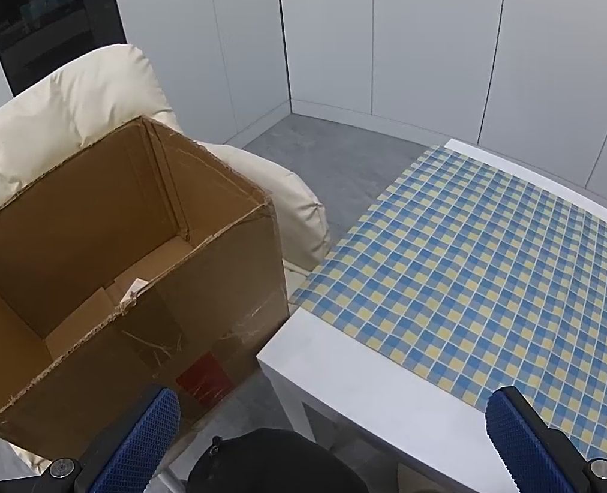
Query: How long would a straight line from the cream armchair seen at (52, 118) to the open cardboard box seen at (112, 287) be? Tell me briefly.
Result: I'd say 13.0 inches.
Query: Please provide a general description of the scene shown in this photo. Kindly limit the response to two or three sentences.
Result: The photo shows an indoor space with a grey floor and pale panels along the back. An open cardboard box rests on cream-coloured padded seating on the left, and a white table with a blue and yellow checked covering stands on the right. The tips of two gripper fingers with blue textured pads appear along the bottom edge.
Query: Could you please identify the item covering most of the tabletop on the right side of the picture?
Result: It is a checked cloth or mat in blue, yellow and white.
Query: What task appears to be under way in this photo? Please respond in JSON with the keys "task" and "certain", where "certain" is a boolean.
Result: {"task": "unclear; the gripper is open and holds nothing in view", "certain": false}
